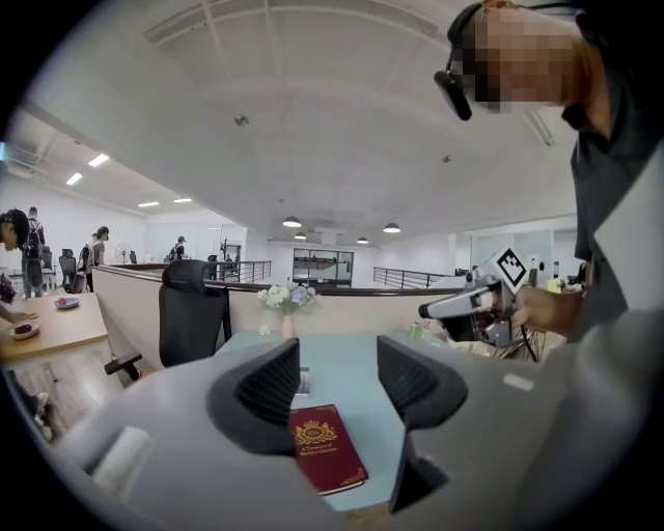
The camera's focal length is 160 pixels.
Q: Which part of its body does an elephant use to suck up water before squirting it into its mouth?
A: An elephant uses its trunk.
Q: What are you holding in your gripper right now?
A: Nothing, the jaws are open.
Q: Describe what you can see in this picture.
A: Open black gripper jaws point toward a dark red book on a pale blue-green table with a vase of flowers, while a person on the right holds a handheld device and others are in the large white room behind.
Q: Length of the straight line joining the point at (316, 268) and the vase @ (288, 326), in m? Answer in JSON.
A: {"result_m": 6.82}
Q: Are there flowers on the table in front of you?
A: Yes, there are.
